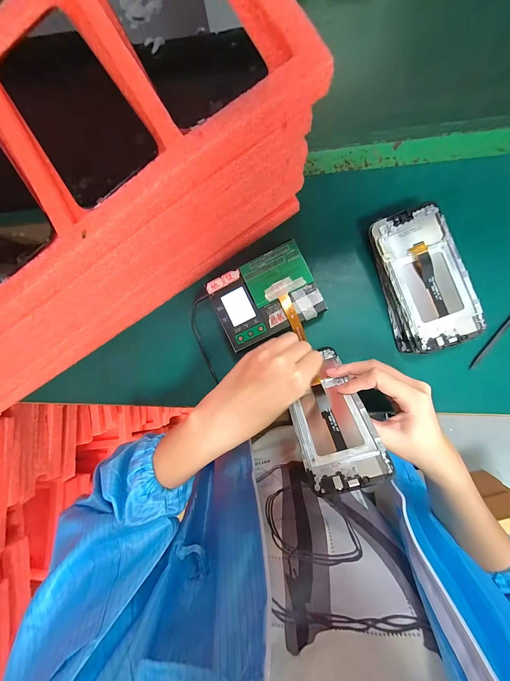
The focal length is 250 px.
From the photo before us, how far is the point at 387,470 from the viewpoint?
0.712 ft

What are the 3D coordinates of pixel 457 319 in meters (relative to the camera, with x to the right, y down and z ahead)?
(0.225, -0.023, 0.282)

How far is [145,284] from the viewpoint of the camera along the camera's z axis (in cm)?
29.3

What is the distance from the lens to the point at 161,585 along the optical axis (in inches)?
8.68

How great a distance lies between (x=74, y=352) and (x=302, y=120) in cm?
36.7

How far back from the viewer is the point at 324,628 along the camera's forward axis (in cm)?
19.2

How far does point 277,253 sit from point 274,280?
0.109 ft

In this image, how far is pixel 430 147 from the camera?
316 millimetres

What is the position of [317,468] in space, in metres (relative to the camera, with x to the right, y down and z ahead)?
(0.058, 0.118, 0.235)

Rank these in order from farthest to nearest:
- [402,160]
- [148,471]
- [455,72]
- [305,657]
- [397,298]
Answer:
1. [455,72]
2. [402,160]
3. [397,298]
4. [148,471]
5. [305,657]

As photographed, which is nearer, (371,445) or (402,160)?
(371,445)

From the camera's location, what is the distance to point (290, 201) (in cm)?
31.3

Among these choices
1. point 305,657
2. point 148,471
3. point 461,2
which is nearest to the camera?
point 305,657

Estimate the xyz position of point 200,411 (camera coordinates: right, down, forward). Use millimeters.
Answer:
(-51, 66, 238)

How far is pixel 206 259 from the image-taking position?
1.050 feet

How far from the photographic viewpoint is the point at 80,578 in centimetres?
23.2

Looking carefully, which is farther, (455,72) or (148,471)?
(455,72)

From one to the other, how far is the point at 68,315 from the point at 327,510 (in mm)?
350

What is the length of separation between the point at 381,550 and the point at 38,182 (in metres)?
0.432

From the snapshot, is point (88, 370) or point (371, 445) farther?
point (88, 370)

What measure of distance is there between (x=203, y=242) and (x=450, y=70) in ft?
2.803

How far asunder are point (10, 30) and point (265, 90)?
22.1 centimetres

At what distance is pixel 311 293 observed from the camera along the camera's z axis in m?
0.303
